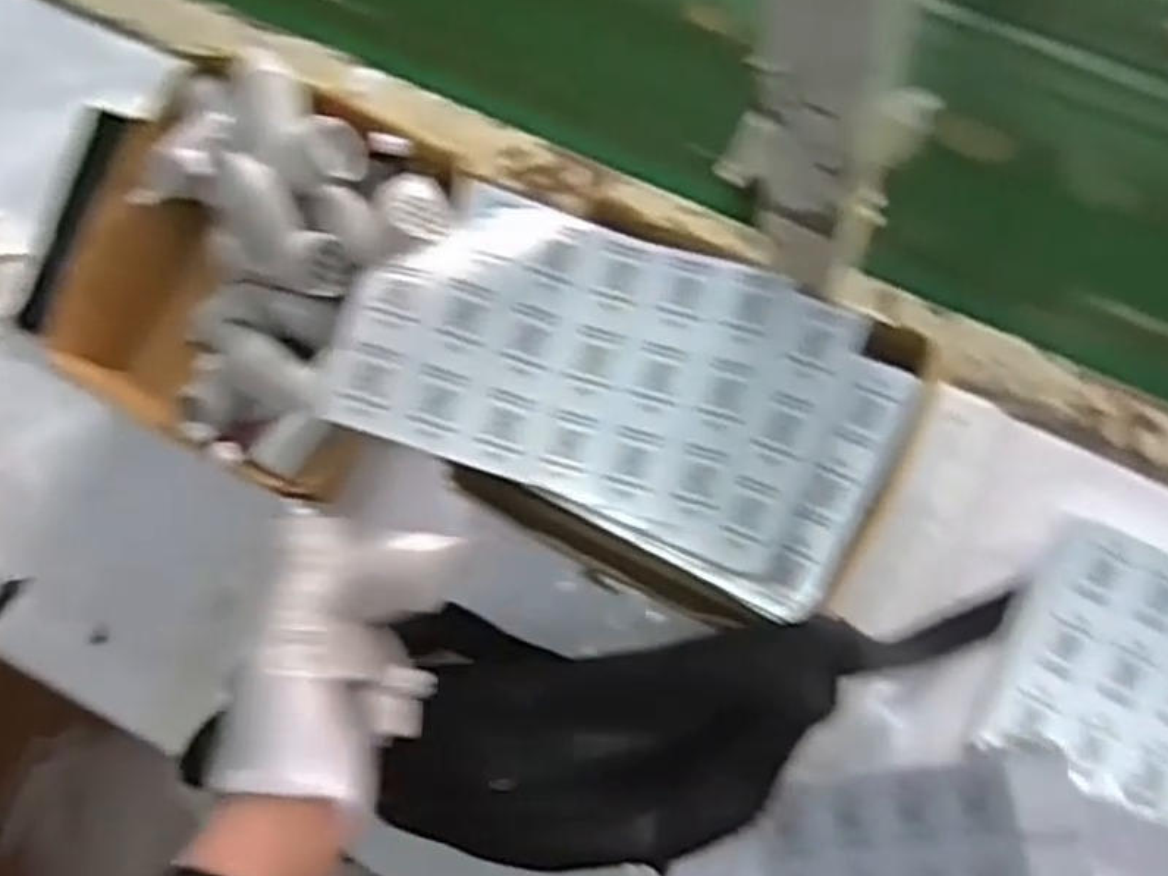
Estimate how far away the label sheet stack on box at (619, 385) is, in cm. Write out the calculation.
Edges: (359, 283), (865, 525)
Actual size ≈ 27.7 cm
Size in the image = √((865 − 359)² + (525 − 283)²) = 561 px
Focal length ≈ 1050 px
Distance from the camera = focal length × actual size / size in the image = 1050 × 27.7 / 561 = 51.8 cm
